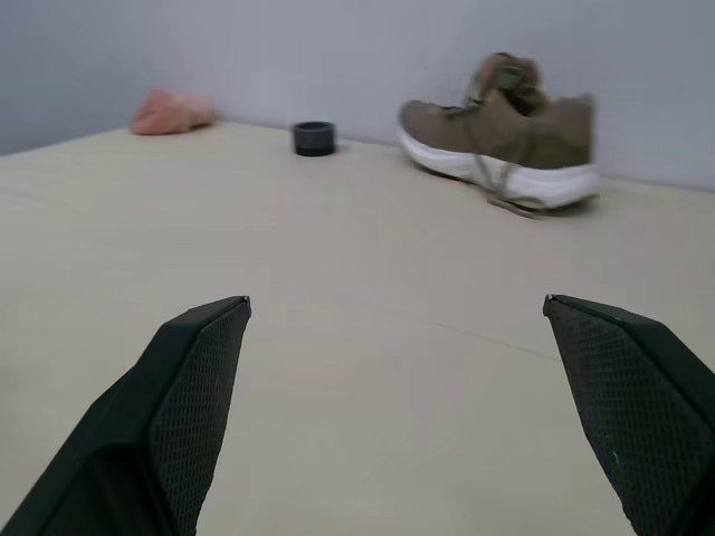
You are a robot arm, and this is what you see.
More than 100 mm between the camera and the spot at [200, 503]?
No
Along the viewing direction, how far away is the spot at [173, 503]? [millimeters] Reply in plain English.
The estimated depth of the spot at [173, 503] from the camera is 62 mm.
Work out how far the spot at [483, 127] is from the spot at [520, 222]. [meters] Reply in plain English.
The spot at [483, 127] and the spot at [520, 222] are 0.115 m apart.
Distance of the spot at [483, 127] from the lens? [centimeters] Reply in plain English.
Measured from the camera, the spot at [483, 127] is 46.6 cm away.
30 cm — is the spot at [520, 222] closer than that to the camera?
No
